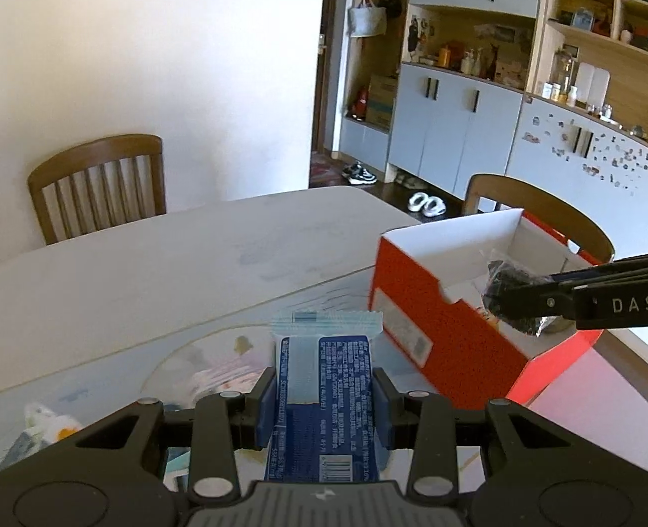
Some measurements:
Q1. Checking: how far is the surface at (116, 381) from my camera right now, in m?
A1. From the viewpoint of this photo, the surface at (116, 381) is 0.331 m away.

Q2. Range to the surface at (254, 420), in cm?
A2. The distance between the lens and the surface at (254, 420) is 10.1 cm.

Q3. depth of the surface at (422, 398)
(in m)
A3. In camera coordinates, the surface at (422, 398) has a depth of 0.097 m.

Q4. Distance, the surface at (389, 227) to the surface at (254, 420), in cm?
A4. The straight-line distance between the surface at (389, 227) and the surface at (254, 420) is 58.1 cm.

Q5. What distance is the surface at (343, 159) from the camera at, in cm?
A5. The range from the camera to the surface at (343, 159) is 325.9 cm.

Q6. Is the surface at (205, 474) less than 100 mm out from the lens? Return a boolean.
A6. true

